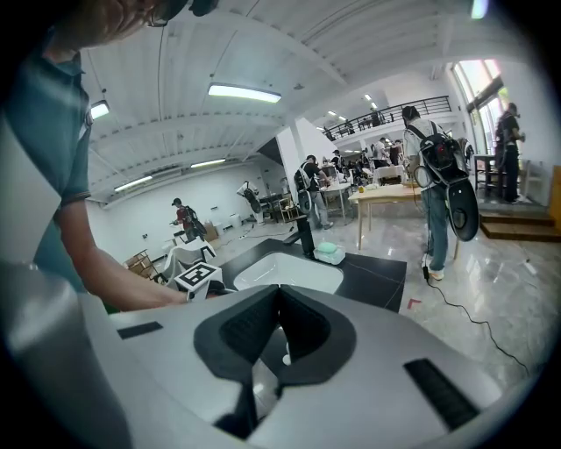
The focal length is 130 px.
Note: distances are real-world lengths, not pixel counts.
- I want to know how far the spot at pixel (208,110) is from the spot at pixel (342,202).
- 10.1 ft
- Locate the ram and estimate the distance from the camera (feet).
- no ram visible
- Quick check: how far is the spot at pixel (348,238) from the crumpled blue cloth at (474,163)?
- can't see any crumpled blue cloth
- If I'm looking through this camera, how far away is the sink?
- 2.1 ft
